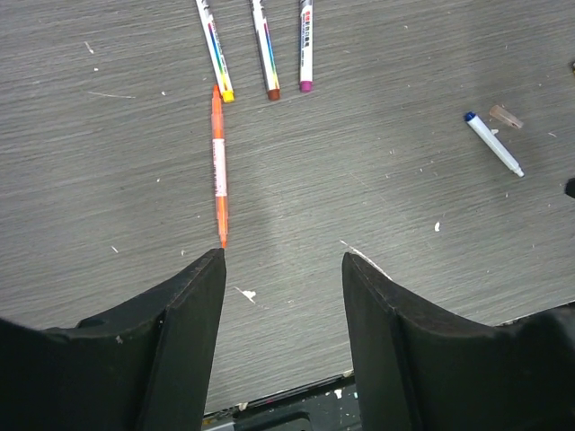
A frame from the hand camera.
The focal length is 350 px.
**Question:** distance from the spot at (504, 70) to the spot at (316, 147) (millimetres)?
**Answer:** 200 mm

**Question:** Distance from the spot at (102, 256) to the spot at (202, 217) (millimetres)?
**Answer:** 90 mm

**Question:** Measure how far the spot at (337, 416) and the spot at (166, 45) are from each other. I need it in millimetres.
**Answer:** 370 mm

**Question:** Quick one: depth of the spot at (316, 147) (millimetres)?
**Answer:** 315 mm

**Question:** So how far away from us is the spot at (202, 217) in this picture (millimetres)?
**Answer:** 306 mm

**Question:** Looking at this photo, what's the depth of the spot at (102, 256) (millimetres)?
**Answer:** 297 mm

**Question:** I'd like the distance from the camera to the spot at (474, 316). I need it in millimetres.
**Answer:** 350 mm

**Question:** The spot at (166, 45) — depth (millimetres)?
**Answer:** 291 mm

